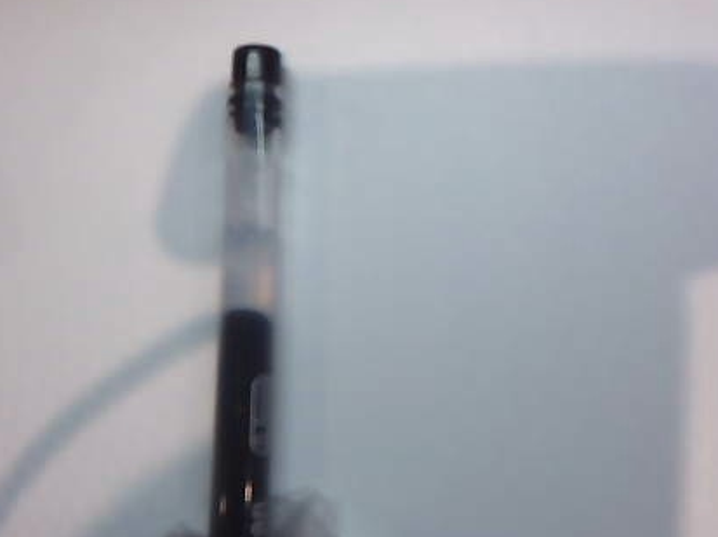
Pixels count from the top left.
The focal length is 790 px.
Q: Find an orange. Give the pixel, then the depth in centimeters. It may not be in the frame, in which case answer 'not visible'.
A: not visible
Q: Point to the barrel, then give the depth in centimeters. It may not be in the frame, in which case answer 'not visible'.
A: (247, 353), 10 centimetres
